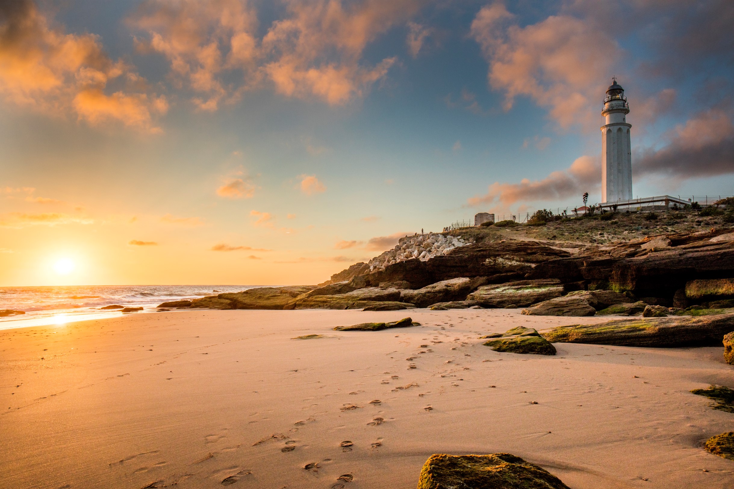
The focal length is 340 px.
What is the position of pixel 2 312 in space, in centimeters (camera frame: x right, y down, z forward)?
(-1884, 353, 1747)

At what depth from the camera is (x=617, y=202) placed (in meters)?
49.7

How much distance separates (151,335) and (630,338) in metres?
12.2

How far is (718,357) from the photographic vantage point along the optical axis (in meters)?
5.93

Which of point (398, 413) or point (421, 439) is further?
point (398, 413)

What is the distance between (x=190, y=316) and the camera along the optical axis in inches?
627

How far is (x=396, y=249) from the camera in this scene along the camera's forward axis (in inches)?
1790

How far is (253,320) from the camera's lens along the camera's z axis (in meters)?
13.6

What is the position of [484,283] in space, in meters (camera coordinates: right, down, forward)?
(6.19, 2.07, 17.86)

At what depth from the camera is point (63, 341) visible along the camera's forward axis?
8961 millimetres

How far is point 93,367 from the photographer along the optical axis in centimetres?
605

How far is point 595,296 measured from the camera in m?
12.7

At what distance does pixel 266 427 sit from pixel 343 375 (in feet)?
6.29

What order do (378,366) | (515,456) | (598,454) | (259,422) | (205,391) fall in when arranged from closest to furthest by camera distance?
(515,456), (598,454), (259,422), (205,391), (378,366)

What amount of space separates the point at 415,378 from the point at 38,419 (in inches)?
173

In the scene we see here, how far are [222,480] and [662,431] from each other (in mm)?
3803

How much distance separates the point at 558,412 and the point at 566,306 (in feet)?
31.9

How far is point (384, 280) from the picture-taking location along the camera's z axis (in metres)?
22.0

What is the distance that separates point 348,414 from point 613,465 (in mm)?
2297

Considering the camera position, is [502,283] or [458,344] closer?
[458,344]

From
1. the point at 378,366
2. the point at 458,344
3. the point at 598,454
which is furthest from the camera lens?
the point at 458,344

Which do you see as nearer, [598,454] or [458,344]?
[598,454]

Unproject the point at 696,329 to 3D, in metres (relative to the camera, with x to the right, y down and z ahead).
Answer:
(6.54, 1.68, 6.71)
